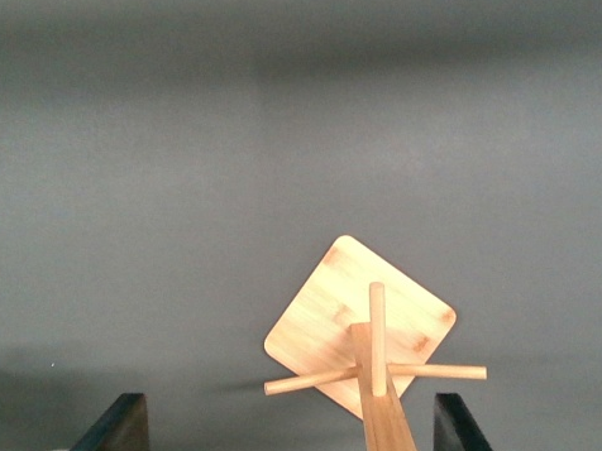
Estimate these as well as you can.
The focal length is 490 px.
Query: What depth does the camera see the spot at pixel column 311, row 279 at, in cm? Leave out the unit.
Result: 54.1
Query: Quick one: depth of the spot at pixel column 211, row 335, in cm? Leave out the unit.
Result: 56.3
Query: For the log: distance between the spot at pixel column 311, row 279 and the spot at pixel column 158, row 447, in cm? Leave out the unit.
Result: 27.0
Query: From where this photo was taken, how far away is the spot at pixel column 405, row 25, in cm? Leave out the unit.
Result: 55.1
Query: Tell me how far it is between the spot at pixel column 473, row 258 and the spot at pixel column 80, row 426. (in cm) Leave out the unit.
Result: 49.7
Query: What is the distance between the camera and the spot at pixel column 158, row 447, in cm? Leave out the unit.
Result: 56.7
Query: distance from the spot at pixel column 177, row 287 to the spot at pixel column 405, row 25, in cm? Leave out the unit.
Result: 39.3
